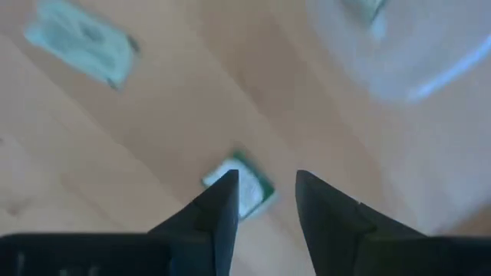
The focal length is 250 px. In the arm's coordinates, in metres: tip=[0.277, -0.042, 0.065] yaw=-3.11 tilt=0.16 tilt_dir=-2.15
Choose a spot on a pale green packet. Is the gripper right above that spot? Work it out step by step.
Pale green packet: pixel (79, 37)
Where the gripper would land: (249, 139)
Error right in the image ≈ -0.108 m
Error up in the image ≈ 0.069 m
Image right, in the arm's axes = (cos(yaw), sin(yaw)) = (cos(-3.11), sin(-3.11)) = (-1.000, -0.032)
Image up, in the arm's axes = (-sin(yaw), cos(yaw)) = (0.032, -1.000)
Move = error right × image right + error up × image up = -0.108 × (-1.000, -0.032) + 0.069 × (0.032, -1.000) = (0.110, -0.066) m
Goal = tip + move = (0.277, -0.042) + (0.110, -0.066) = (0.387, -0.108) m
Distance to move = √(0.110² + (-0.066)²) = 0.128 m
Lined up (within 0.02 m)? 0.128 ≥ 0.02, so no
